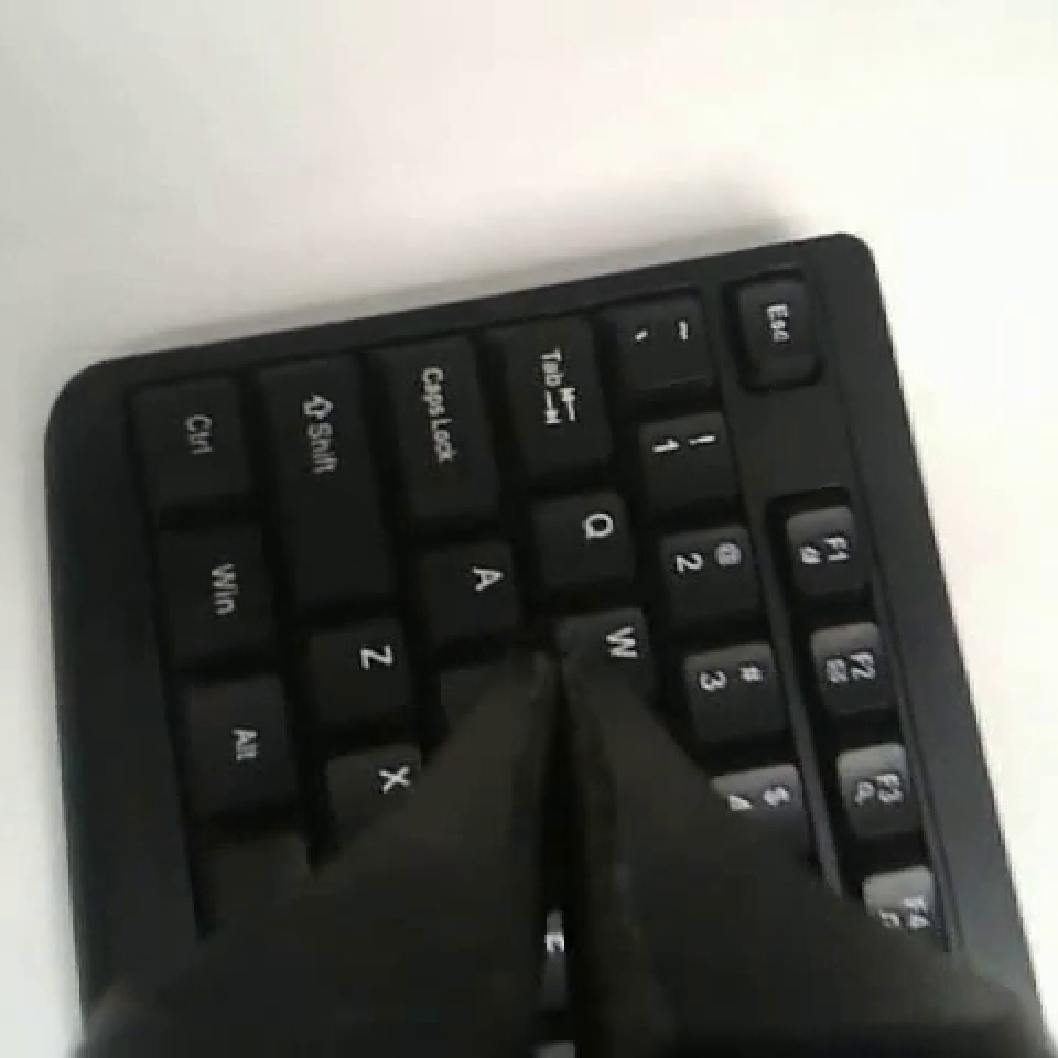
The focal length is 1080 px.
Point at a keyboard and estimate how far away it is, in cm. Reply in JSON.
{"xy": [651, 468], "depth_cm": 17.3}
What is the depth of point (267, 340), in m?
0.177
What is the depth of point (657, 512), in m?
0.173
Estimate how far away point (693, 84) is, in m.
0.202
